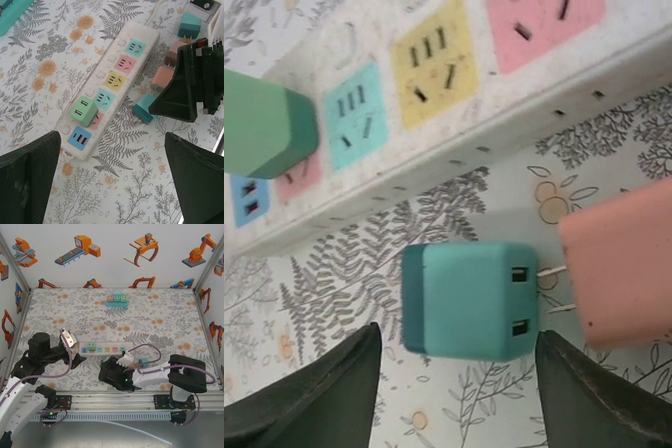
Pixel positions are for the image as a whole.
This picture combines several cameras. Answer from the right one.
find the forward offset of the loose teal plug seen at column 470, row 300 from the fingertips along the gripper's pointing direction
Answer in a sentence.
Answer:
In the pointing direction, the distance still to close between the jaws and the loose teal plug seen at column 470, row 300 is 1.3 cm.
whats the distance gripper tips -> the green plug seen at column 237, row 120
Answer in a sentence.
Answer:
The distance separating the green plug seen at column 237, row 120 from the fingertips is 11.3 cm.
The white power strip seen at column 579, row 100: still ahead of the fingertips after they advance 3 cm in the direction they face? Write 1 for yes and 0 for no.
Answer:
1
Lateral shift needed to align the end effector with the loose pink plug seen at column 659, row 255? Answer in a sentence.
Answer:
To line the gripper up with the loose pink plug seen at column 659, row 255, it needs to move 5.1 cm right.
is the white power strip seen at column 579, row 100 left of the jaws
Write 1 for yes and 0 for no.
Answer:
0
